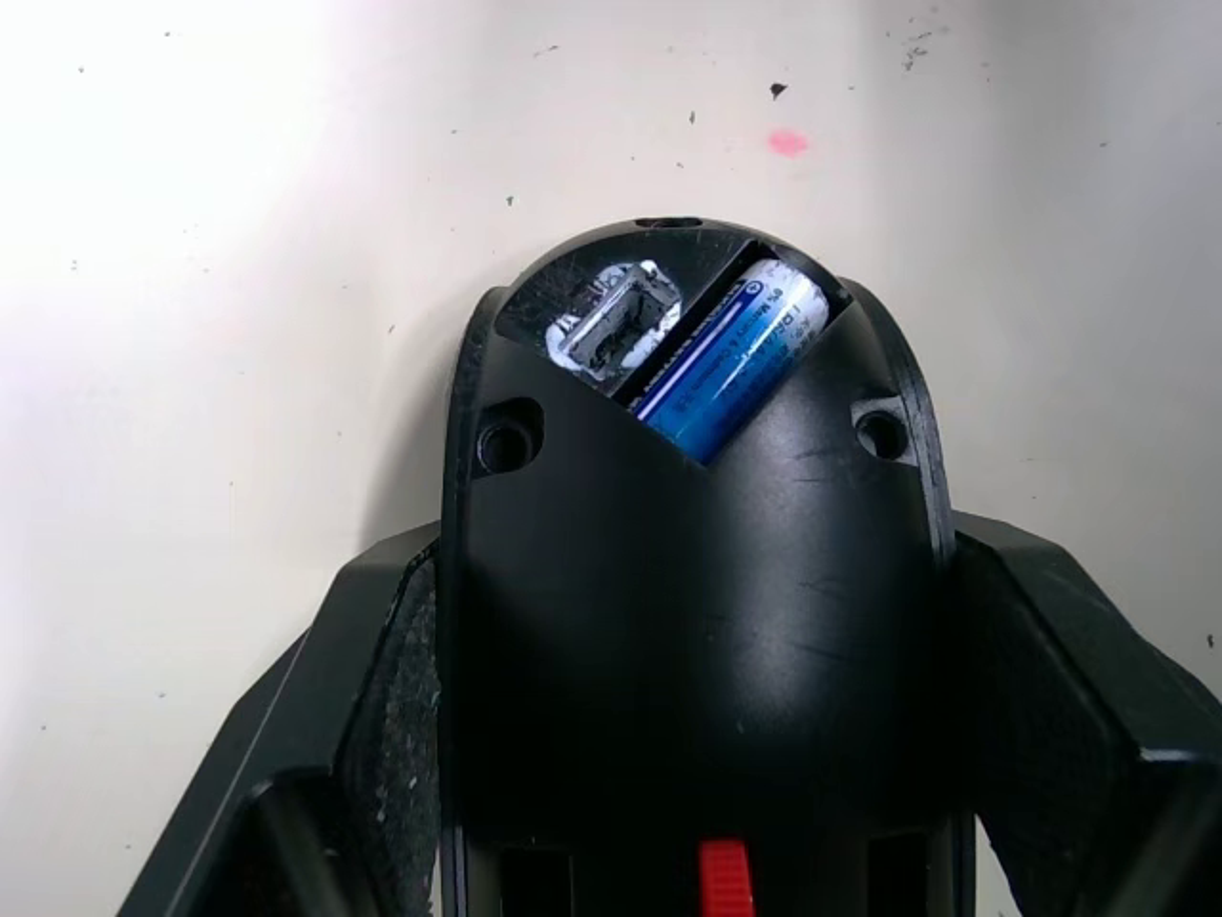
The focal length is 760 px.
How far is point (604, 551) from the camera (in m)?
0.079
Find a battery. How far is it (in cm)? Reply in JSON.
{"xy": [730, 354], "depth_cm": 8.5}
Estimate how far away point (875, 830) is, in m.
0.075
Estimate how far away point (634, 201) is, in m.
0.119
